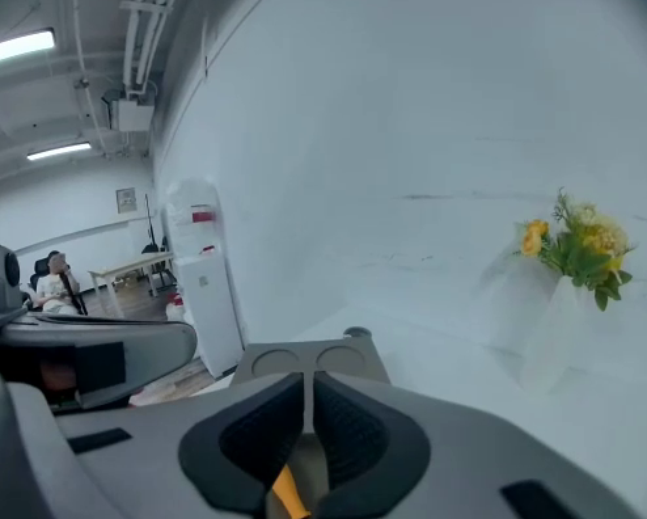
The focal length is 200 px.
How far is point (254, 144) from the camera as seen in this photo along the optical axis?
0.73 m

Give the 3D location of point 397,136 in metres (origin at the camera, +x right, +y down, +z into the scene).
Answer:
(0.160, -0.264, 0.388)

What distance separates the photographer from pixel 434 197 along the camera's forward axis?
0.37 m

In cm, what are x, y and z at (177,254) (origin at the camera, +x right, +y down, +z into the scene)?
(-89.1, -4.5, 104.1)

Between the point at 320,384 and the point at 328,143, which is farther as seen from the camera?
the point at 328,143

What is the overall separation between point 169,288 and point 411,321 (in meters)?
3.94

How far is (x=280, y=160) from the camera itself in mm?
643

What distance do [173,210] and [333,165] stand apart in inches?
39.36

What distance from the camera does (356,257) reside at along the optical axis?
0.52 metres

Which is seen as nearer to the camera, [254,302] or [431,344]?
[431,344]

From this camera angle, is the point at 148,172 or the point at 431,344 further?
the point at 148,172

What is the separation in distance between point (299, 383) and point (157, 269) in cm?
443.6

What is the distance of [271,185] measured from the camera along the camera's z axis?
70.3 centimetres

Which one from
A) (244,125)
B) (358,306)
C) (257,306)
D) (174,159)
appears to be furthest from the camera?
(174,159)

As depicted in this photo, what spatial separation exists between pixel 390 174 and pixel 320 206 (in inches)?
8.75

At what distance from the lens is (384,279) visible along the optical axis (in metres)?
0.48

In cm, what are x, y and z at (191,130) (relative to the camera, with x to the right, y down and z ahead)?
(-101.8, -105.8, 126.2)

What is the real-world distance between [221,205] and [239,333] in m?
0.89

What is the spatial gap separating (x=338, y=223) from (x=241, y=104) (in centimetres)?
75.5

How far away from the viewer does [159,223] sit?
11.374ft

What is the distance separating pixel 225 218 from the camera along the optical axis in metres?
1.04

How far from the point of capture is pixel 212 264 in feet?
3.56

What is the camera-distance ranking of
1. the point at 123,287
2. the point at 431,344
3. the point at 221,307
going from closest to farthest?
the point at 431,344
the point at 221,307
the point at 123,287
